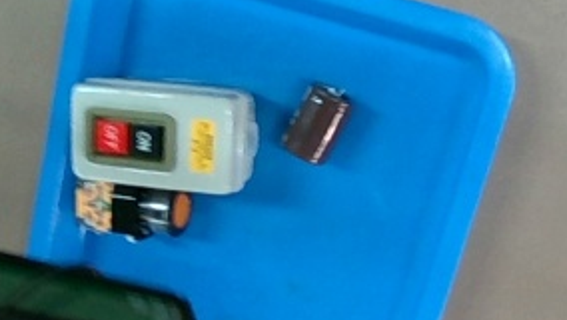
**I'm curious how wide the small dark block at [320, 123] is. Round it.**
3 cm

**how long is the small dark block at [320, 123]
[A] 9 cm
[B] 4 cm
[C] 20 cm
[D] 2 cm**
B

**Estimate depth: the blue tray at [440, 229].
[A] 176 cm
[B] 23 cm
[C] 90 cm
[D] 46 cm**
D

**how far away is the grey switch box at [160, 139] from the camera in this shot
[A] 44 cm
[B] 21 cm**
A

